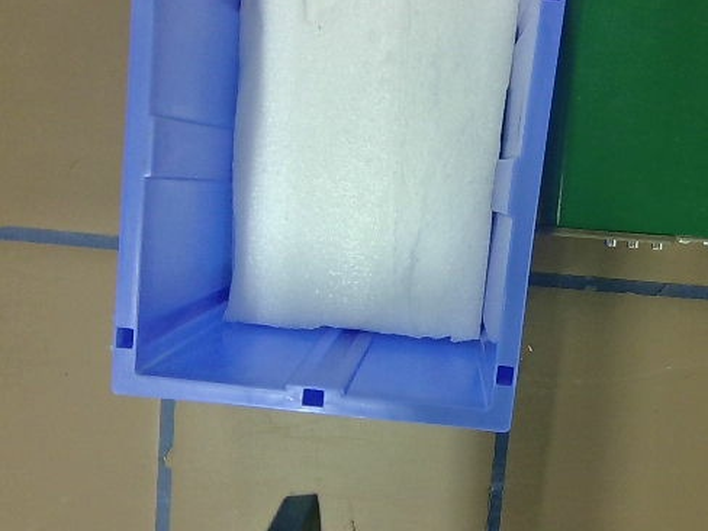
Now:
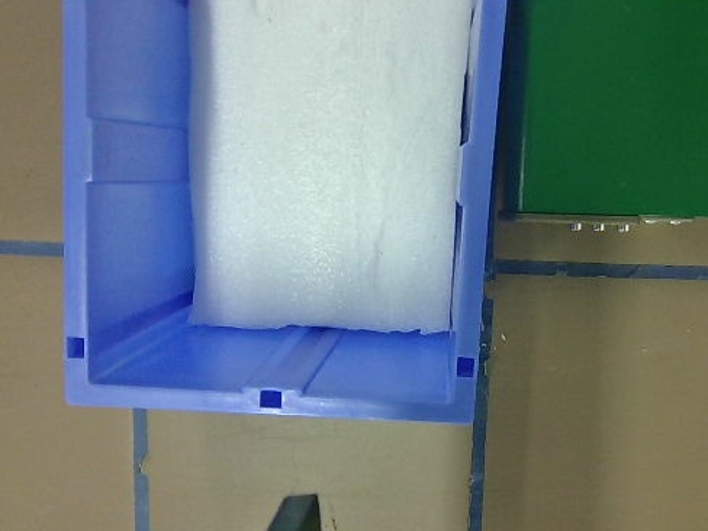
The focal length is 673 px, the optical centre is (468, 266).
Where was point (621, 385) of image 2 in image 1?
[643, 401]
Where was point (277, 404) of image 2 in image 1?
[319, 402]
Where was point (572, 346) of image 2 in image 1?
[597, 360]
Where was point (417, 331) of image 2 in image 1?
[447, 338]
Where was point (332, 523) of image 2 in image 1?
[352, 524]
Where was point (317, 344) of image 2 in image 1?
[351, 346]
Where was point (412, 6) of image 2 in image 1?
[460, 20]
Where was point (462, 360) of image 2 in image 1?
[502, 368]
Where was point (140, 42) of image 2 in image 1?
[198, 44]
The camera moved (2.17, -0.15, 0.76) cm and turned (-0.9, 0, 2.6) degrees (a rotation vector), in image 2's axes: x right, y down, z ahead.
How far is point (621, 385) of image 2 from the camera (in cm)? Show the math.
Same point in image 1: (643, 401)
Lens distortion: small
With the camera's turn undone = (643, 401) rotated by (0.9, 0, -2.6) degrees = (648, 382)
Shift in x = 648 - 621 = 27 px
Pixels from centre = 648 - 468 = 180 px
Depth = (focal length * move right - pixels from centre * move ahead) / shift = (673 * 2.17 - 180 * 0.76) / 27 = (1460.41 - 136.8) / 27 = 1323.61 / 27 = 49.0 cm
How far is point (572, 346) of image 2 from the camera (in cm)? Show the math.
Same point in image 1: (597, 360)
Lens distortion: small
With the camera's turn undone = (597, 360) rotated by (0.9, 0, -2.6) degrees = (601, 343)
Shift in x = 601 - 572 = 29 px
Pixels from centre = 601 - 468 = 133 px
Depth = (focal length * move right - pixels from centre * move ahead) / shift = (673 * 2.17 - 133 * 0.76) / 29 = (1460.41 - 101.08) / 29 = 1359.33 / 29 = 46.9 cm
